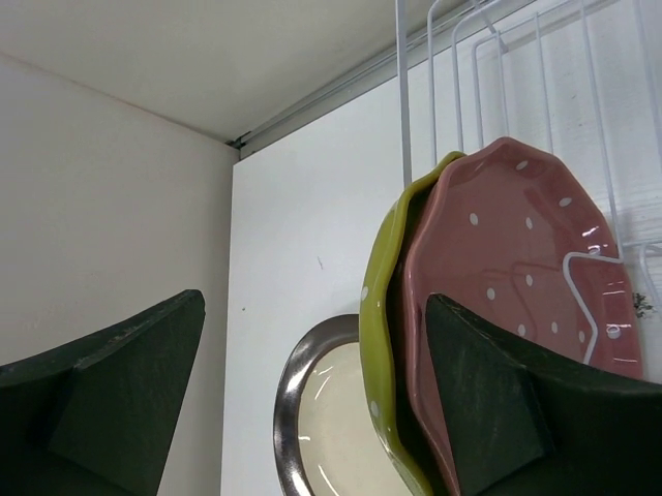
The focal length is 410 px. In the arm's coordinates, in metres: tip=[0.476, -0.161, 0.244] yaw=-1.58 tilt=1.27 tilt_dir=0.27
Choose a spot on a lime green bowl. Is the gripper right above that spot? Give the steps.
Lime green bowl: pixel (378, 366)
Where the gripper would land: (356, 308)
Error right in the image ≈ 0.010 m
Error up in the image ≈ -0.024 m
Image right, in the arm's axes = (cos(yaw), sin(yaw)) = (cos(-1.58), sin(-1.58)) = (-0.009, -1.000)
Image up, in the arm's axes = (-sin(yaw), cos(yaw)) = (1.000, -0.009)
Move = error right * image right + error up * image up = 0.010 * (-0.009, -1.000) + (-0.024) * (1.000, -0.009) = (-0.024, -0.010) m
New position = tip + move = (0.476, -0.161) + (-0.024, -0.010) = (0.452, -0.171) m
Distance to move = sqrt((-0.024)^2 + (-0.010)^2) = 0.026 m
Lined up (within 0.02 m)? 0.026 >= 0.02, so no
